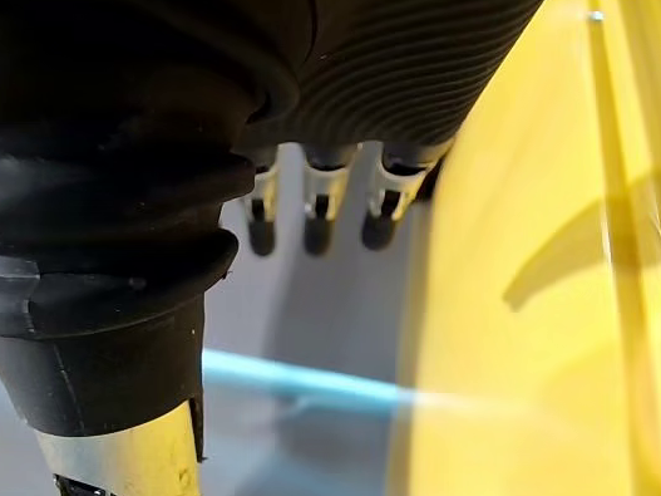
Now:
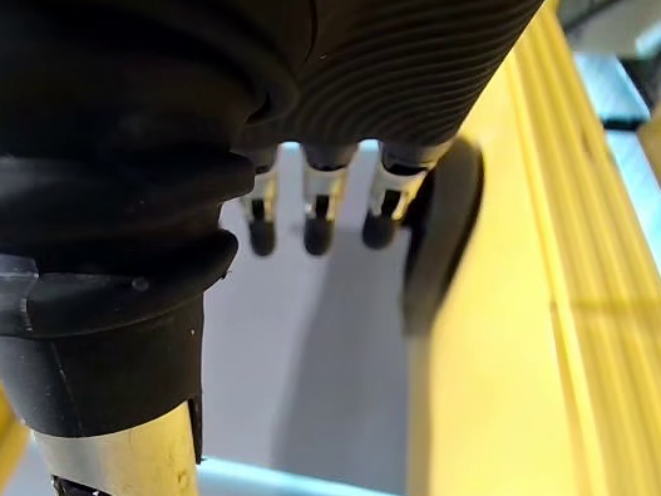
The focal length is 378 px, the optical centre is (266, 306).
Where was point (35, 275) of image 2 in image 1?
on the gripper
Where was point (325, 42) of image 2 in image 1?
on the gripper
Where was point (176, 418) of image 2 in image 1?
on the gripper
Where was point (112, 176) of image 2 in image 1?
on the gripper
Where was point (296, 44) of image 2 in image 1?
on the gripper
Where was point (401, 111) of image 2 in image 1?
on the gripper
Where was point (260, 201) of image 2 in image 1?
on the gripper
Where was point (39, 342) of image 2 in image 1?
on the gripper
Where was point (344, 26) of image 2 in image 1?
on the gripper
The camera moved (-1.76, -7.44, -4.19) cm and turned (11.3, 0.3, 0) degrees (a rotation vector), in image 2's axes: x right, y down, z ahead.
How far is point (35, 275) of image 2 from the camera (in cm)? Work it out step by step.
In image 1: it moves with the camera, so can't triangulate
Depth ≈ 5.7 cm
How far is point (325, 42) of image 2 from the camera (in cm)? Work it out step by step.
In image 1: it moves with the camera, so can't triangulate
Depth ≈ 6.4 cm
